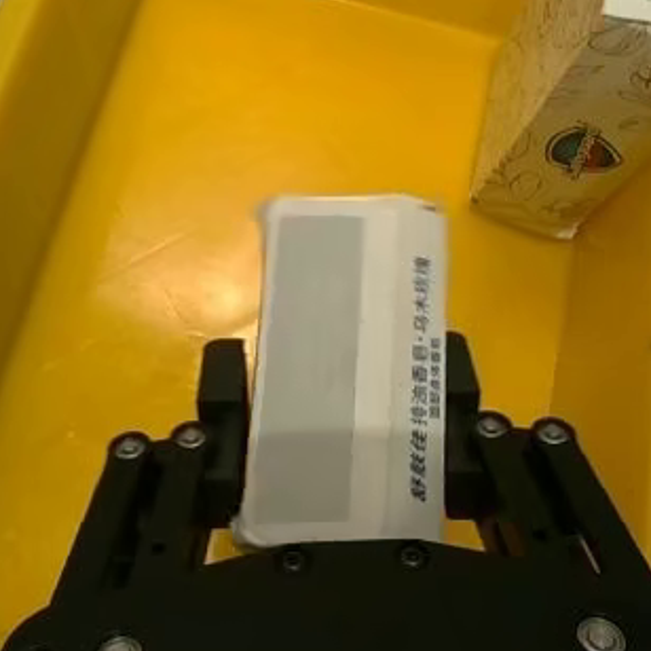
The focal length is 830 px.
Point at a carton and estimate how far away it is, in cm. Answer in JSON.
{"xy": [354, 275], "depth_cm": 15.6}
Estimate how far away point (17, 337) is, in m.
0.233
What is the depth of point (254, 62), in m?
0.270
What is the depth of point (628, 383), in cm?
19.3
